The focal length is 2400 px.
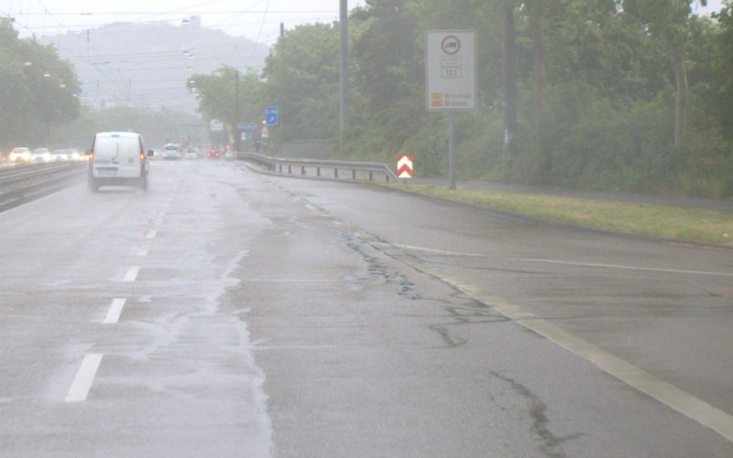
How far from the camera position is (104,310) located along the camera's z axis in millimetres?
20446

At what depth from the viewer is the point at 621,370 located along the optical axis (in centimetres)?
1588

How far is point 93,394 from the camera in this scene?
1404 cm

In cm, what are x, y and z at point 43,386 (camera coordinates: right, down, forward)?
(-195, 95, 1447)

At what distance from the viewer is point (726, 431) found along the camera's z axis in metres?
12.7

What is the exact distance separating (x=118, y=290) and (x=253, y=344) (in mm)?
6151

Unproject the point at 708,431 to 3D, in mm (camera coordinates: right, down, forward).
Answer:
(1764, 1037, 12513)

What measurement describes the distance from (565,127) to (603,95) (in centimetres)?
155

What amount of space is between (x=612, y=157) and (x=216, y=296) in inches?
2029

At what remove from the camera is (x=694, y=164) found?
218 feet

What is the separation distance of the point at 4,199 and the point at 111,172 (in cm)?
2210

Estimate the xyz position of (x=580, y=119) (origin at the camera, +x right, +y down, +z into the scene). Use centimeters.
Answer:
(686, -349, 7716)

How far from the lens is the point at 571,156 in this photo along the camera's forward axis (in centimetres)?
7749

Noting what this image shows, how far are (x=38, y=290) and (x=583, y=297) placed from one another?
5.26 meters

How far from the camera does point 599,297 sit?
22.9m

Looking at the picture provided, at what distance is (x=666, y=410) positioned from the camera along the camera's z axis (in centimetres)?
1357

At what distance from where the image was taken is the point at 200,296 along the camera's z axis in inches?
884

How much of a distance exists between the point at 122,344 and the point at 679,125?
171 feet
